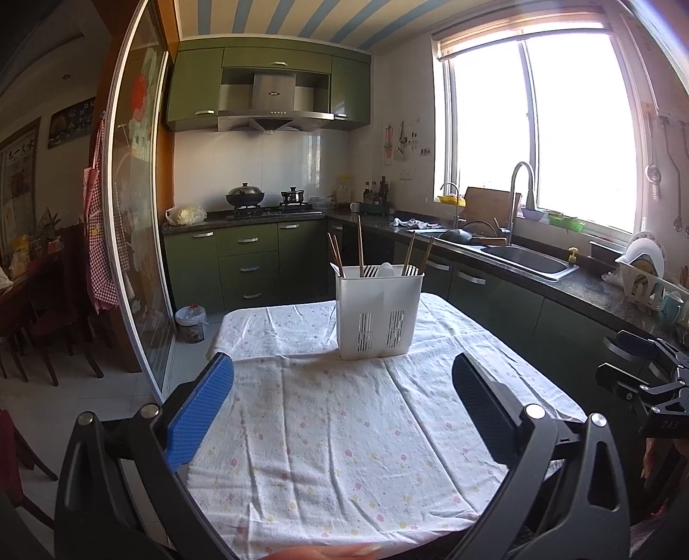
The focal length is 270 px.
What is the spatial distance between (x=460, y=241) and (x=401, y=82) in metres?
1.561

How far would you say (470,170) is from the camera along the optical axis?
1524 mm

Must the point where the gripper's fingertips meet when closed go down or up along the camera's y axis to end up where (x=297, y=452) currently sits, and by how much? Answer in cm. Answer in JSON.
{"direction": "down", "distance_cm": 17.4}

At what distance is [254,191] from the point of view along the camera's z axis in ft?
6.338

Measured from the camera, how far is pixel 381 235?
55.63 inches

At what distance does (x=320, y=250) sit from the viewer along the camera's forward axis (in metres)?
2.127

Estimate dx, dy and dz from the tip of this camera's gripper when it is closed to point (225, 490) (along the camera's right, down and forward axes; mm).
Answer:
(-130, 197, 76)

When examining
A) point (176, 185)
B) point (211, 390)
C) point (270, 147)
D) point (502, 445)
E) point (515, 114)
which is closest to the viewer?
point (502, 445)

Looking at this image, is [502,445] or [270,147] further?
[270,147]

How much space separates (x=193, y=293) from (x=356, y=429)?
73.72 inches

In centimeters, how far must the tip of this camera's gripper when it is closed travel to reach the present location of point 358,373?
32.2

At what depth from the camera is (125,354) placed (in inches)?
47.11

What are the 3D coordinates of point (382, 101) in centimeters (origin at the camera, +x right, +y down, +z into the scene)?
(36.1, -161.9, 195.0)

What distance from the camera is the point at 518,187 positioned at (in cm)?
116.5

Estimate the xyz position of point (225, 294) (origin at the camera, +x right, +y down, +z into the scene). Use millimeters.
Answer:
(-898, 95, 1911)

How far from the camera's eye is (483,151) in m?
1.388

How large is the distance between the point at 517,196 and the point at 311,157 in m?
1.913

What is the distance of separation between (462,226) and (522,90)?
98.4 centimetres

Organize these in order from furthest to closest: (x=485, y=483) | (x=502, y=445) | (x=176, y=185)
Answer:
(x=176, y=185)
(x=485, y=483)
(x=502, y=445)

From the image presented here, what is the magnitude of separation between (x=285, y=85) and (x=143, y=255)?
1726mm

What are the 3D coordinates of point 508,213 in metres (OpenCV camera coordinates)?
(0.873, -0.365, 1.163)

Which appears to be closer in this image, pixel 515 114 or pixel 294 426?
pixel 294 426

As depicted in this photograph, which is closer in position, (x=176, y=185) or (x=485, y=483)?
(x=485, y=483)

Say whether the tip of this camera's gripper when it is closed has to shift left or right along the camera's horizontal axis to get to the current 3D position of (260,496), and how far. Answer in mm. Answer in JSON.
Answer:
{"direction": "left", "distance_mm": 88}

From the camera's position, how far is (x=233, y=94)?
182.2 cm

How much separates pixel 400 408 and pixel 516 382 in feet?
0.749

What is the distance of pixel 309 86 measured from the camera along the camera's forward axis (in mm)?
2034
